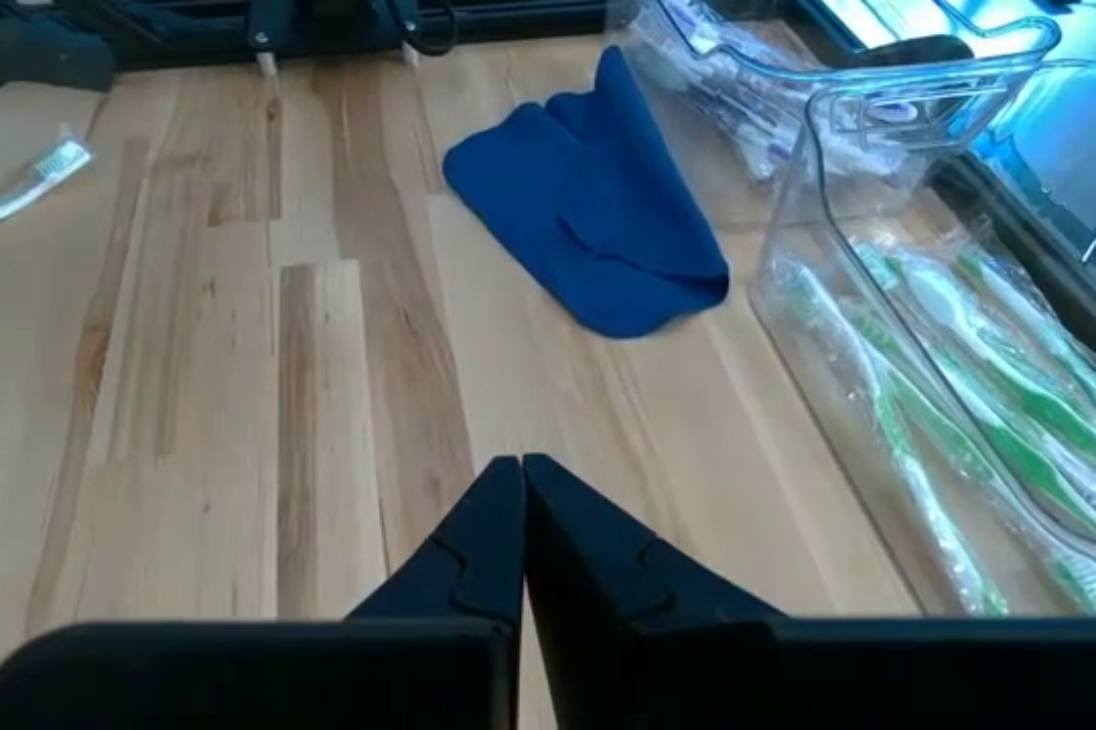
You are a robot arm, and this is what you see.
- For a robot that picked up the blue cloth at column 565, row 175, which way would it carry it to reach the toothbrush at column 70, row 159, left or right in the frame?
= left
- Does the width of the blue cloth at column 565, row 175 exceed 2 inches? Return a boolean.
= true
